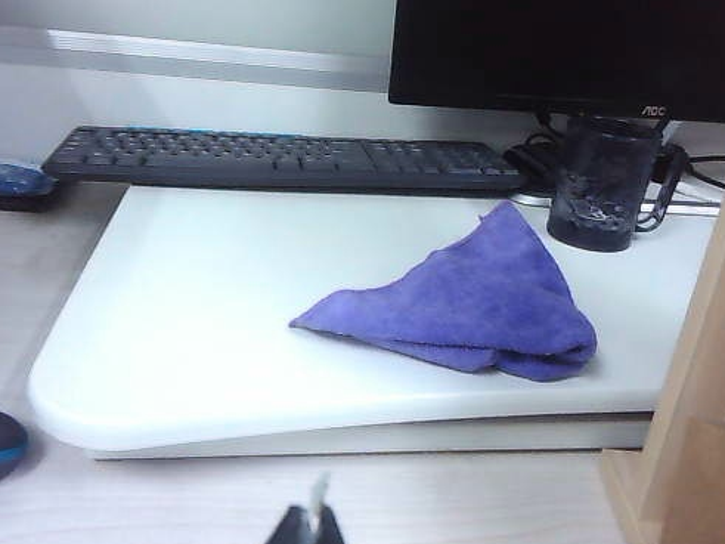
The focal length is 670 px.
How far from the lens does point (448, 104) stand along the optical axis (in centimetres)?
65.5

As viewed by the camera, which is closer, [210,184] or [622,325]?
[622,325]

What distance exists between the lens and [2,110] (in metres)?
0.68

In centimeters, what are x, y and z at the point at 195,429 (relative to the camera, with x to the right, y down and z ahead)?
(-8.0, 7.6, 32.7)

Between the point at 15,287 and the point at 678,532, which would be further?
the point at 15,287

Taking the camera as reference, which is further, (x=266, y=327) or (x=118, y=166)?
(x=118, y=166)

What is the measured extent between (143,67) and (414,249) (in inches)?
14.07

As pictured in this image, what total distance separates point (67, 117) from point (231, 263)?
1.108 feet

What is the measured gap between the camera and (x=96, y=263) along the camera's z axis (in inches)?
17.95

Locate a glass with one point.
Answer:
(603,185)

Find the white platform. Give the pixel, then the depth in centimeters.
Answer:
[191, 333], 39.0 centimeters

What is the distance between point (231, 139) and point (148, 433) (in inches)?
16.22

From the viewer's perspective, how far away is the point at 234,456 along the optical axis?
37.5 cm

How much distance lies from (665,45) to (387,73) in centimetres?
27.6

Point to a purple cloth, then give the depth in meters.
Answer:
[468, 308], 0.378 meters

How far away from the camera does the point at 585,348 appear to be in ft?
1.19

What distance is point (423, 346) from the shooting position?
37.4 cm

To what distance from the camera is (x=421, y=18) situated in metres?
0.62

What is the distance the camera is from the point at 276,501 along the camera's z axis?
35.0cm

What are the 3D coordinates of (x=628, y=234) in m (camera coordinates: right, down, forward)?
(0.227, -0.032, 0.567)
